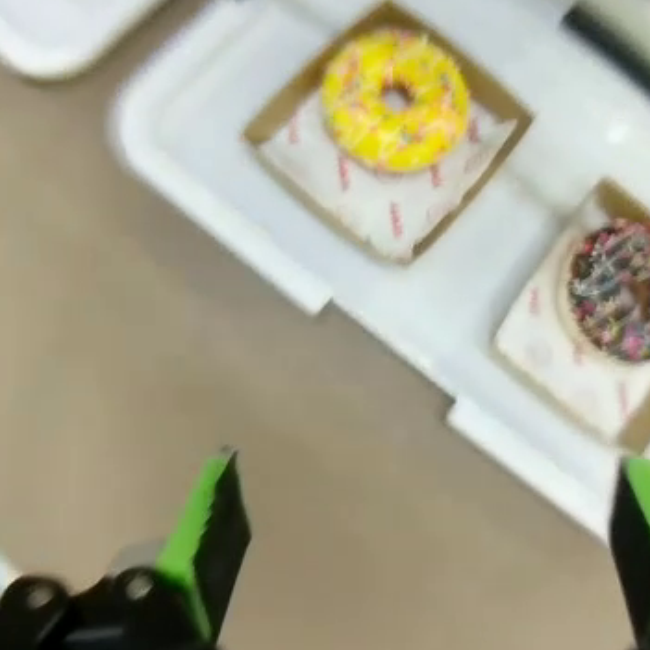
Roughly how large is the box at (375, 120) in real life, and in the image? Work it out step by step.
True size ≈ 13.5 cm
Edges: (309, 63), (470, 202)
Size in pixels = √((470 − 309)² + (202 − 63)²) = 213 px
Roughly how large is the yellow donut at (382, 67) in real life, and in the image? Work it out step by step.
True size ≈ 9.4 cm
Edges: (323, 100), (469, 100)
Size in pixels = 469 − 323 = 146 px
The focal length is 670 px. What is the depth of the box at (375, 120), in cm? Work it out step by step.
Distance from the camera = focal length × true size ÷ size in pixels = 670 × 13.5 ÷ 213 = 42.5 cm
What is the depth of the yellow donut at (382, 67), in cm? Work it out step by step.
Distance from the camera = focal length × true size ÷ size in pixels = 670 × 9.4 ÷ 146 = 43.1 cm
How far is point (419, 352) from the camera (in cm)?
41.0
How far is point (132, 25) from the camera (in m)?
0.415
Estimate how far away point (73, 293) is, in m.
0.384
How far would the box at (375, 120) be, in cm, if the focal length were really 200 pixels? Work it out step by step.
Distance from the camera = focal length × true size ÷ size in pixels = 200 × 13.5 ÷ 213 = 12.7 cm
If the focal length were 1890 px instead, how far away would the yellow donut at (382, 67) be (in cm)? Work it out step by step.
Distance from the camera = focal length × true size ÷ size in pixels = 1890 × 9.4 ÷ 146 = 121.7 cm
